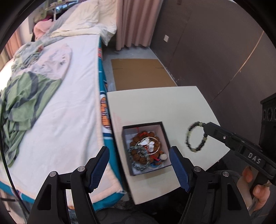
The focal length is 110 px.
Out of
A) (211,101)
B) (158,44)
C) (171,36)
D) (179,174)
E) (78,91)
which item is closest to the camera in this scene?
(179,174)

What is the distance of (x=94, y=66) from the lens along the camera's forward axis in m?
0.43

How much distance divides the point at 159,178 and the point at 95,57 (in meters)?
0.62

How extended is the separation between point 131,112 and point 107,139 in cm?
11.3

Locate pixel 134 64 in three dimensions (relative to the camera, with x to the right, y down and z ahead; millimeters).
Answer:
(-50, -720, 1238)

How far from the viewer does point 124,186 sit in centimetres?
26.1

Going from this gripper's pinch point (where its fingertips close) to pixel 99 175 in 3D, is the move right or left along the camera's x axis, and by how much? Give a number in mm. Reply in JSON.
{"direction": "left", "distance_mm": 34}

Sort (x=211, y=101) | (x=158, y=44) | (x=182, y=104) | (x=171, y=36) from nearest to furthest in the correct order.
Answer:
1. (x=182, y=104)
2. (x=211, y=101)
3. (x=171, y=36)
4. (x=158, y=44)

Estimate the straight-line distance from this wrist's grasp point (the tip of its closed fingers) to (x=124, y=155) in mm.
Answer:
159

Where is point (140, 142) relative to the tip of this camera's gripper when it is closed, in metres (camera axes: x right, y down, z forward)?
(0.004, 0.026, 0.148)

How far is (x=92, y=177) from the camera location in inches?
2.62

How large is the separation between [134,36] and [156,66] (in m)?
0.64

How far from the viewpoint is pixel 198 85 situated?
0.86 m

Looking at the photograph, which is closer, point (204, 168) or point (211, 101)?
point (204, 168)

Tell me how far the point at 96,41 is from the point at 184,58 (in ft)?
2.90

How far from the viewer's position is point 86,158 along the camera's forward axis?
0.24 m

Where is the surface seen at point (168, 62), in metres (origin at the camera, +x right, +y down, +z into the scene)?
(0.393, -0.752, 1.219)

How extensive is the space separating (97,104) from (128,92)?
12.2 centimetres

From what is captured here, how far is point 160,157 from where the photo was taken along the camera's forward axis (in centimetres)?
25.7

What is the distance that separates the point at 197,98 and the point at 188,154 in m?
0.28

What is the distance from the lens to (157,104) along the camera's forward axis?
37.9cm

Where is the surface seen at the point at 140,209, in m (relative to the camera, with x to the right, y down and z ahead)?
(0.009, 0.590, 0.511)

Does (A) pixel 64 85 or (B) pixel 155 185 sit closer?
(B) pixel 155 185

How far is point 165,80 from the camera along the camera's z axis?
1.17m

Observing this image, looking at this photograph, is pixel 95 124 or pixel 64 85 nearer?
pixel 95 124

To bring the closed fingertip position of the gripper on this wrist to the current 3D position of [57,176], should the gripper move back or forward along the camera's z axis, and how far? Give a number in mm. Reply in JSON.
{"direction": "back", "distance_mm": 73}

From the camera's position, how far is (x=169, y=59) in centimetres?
118.4
